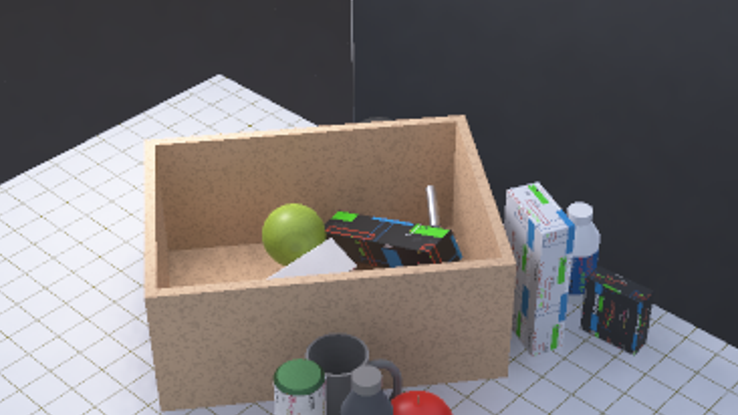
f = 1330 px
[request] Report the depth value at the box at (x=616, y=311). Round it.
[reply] 1.5 metres
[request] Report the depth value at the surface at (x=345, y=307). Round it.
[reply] 1.4 metres
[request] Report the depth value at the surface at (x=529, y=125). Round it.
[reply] 2.1 metres
